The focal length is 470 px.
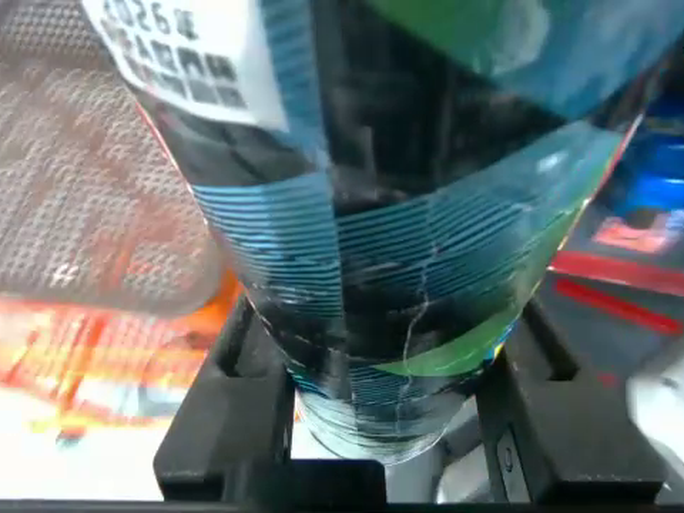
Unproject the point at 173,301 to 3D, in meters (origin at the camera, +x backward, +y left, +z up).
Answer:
(-0.421, 0.154, -0.041)

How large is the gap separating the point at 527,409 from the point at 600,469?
0.50 inches

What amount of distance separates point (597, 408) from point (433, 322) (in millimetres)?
34

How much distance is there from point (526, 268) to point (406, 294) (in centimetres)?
1.6

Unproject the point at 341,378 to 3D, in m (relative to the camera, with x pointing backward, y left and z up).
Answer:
(-0.073, 0.000, -0.019)

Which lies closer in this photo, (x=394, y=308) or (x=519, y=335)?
(x=394, y=308)

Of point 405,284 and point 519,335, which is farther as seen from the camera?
point 519,335

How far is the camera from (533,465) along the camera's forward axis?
6.9 cm

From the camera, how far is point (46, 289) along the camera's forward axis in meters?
0.420

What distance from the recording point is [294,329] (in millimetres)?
66

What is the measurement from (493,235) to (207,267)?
407 millimetres

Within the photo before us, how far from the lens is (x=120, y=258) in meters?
0.439

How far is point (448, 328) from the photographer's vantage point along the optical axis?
0.206 ft

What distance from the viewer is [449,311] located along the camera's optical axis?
0.059 meters

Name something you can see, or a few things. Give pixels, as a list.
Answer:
- canister (382,214)

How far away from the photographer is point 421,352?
0.067 meters

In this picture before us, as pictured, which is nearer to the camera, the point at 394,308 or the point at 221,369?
the point at 394,308

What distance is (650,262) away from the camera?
38.6 cm
